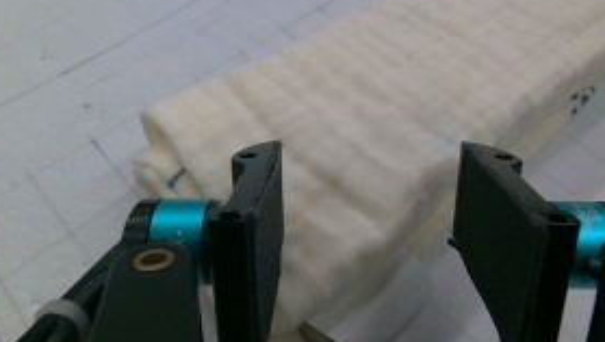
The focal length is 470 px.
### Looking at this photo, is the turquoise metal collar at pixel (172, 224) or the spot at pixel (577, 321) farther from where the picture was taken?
the spot at pixel (577, 321)

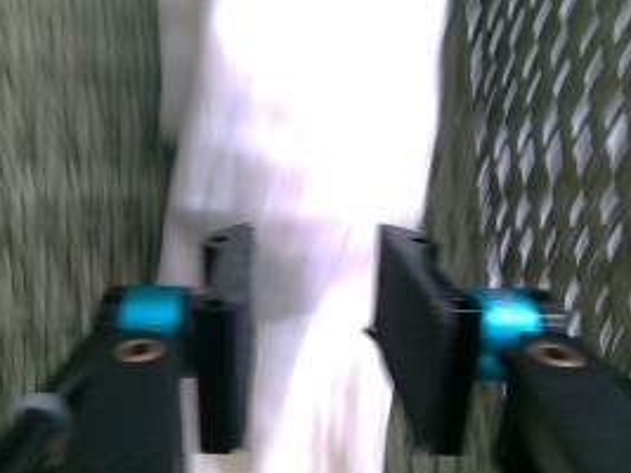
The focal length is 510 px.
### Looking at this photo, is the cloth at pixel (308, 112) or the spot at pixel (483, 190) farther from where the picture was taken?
the spot at pixel (483, 190)

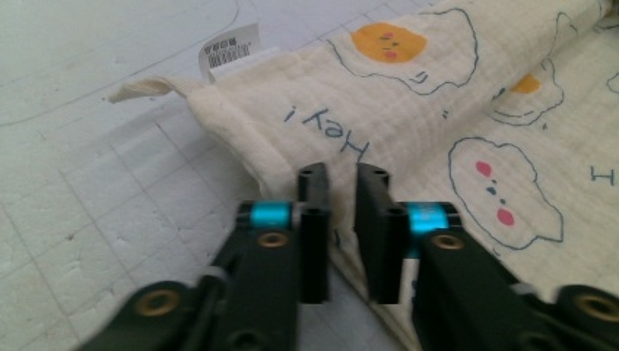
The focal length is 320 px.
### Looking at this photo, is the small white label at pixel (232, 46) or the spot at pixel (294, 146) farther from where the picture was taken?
the small white label at pixel (232, 46)

